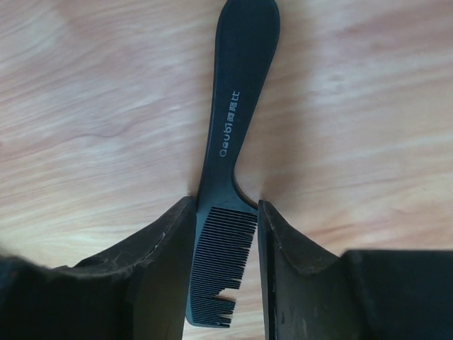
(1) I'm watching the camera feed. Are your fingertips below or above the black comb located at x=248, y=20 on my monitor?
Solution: below
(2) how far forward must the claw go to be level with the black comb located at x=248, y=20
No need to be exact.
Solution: 2 cm
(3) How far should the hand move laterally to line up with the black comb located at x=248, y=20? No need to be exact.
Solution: 1 cm right
